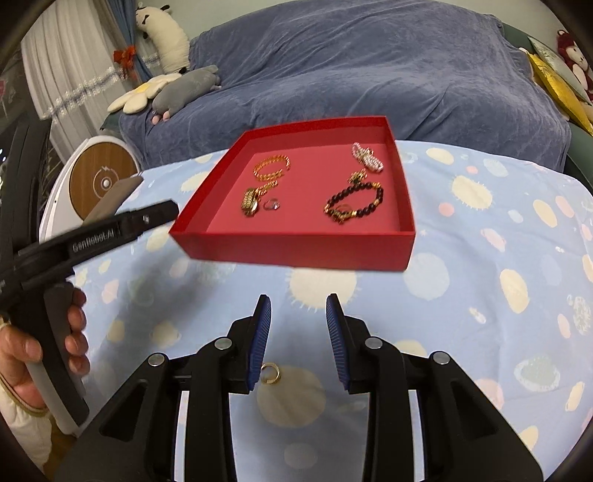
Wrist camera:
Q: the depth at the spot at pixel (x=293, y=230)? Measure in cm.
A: 24.7 cm
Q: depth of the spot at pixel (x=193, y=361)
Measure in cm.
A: 6.6 cm
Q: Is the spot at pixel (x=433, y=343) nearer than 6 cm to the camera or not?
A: no
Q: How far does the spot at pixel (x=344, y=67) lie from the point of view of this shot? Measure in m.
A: 0.778 m
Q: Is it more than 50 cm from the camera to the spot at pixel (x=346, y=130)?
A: no
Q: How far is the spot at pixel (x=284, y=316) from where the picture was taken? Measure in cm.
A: 18.6 cm
